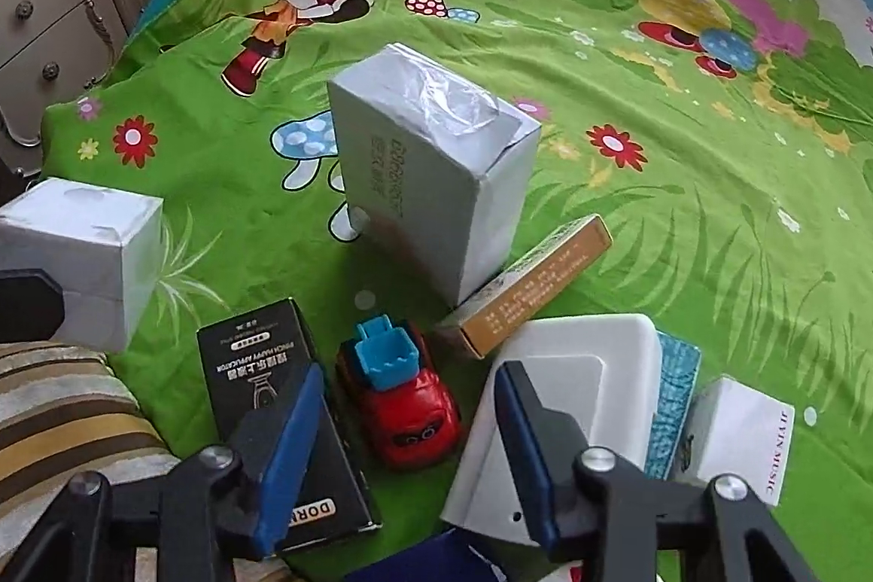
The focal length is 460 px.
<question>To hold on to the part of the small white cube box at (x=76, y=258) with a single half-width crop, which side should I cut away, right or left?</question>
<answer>Right.</answer>
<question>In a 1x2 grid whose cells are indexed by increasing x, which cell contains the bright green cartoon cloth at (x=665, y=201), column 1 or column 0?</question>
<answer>Column 1.</answer>
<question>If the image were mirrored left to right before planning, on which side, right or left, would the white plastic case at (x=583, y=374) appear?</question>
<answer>Left.</answer>
